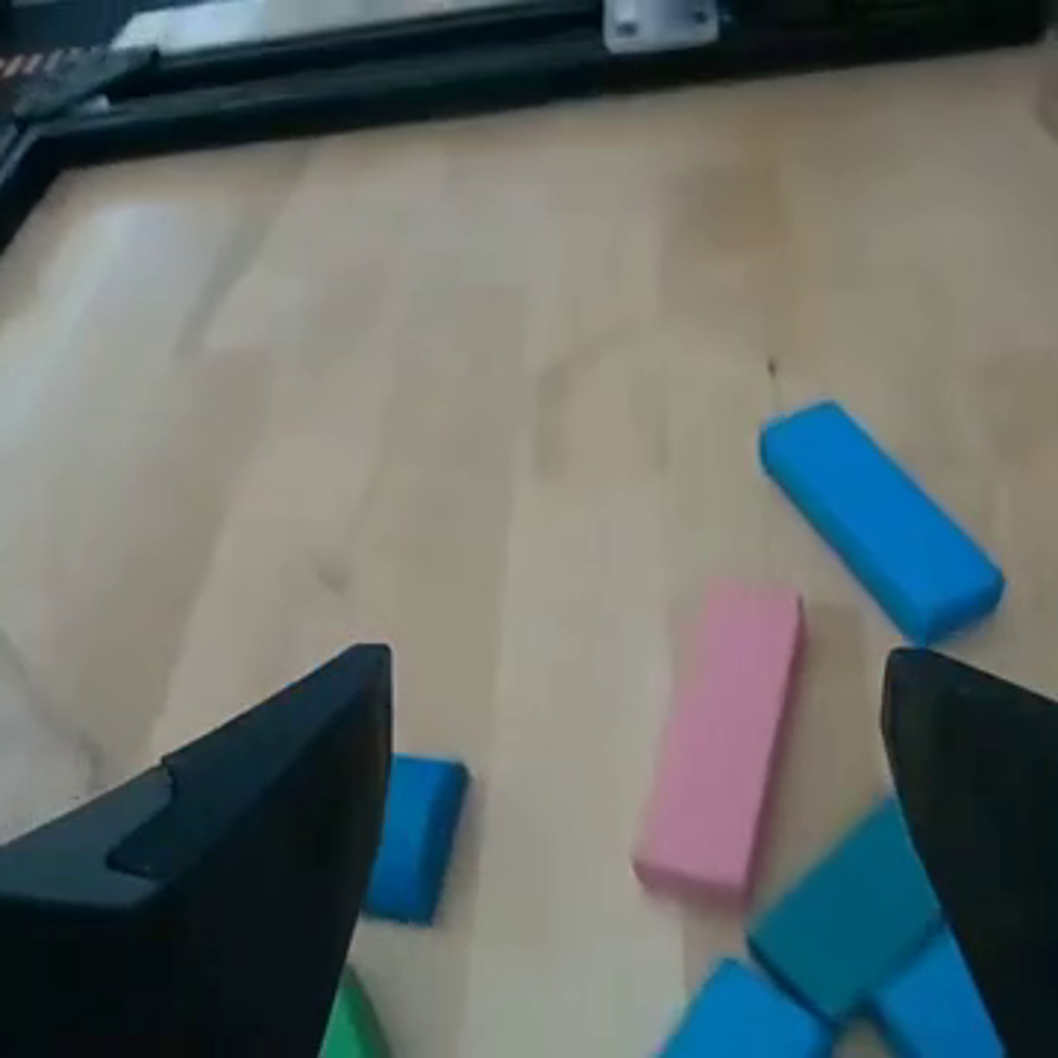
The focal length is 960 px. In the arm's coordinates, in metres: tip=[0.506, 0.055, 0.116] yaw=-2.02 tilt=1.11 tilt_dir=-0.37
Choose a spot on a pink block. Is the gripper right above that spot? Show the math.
Pink block: pixel (697, 853)
Where the gripper would land: (695, 993)
Offset right in the picture ≈ 0.003 m
Offset up in the picture ≈ 0.027 m
Picture right, in the arm's axes = (cos(yaw), sin(yaw)) = (cos(-2.02), sin(-2.02)) = (-0.434, -0.901)
Picture up, in the arm's axes = (-sin(yaw), cos(yaw)) = (0.901, -0.434)
Move = offset right · picture right + offset up · picture up = 0.003 · (-0.434, -0.901) + 0.027 · (0.901, -0.434) = (0.023, -0.014) m
Goal = tip + move = (0.506, 0.055) + (0.023, -0.014) = (0.529, 0.041) m
Distance to move = √(0.023² + (-0.014)²) = 0.027 m
Lined up (within 0.02 m)? 0.027 ≥ 0.02, so no
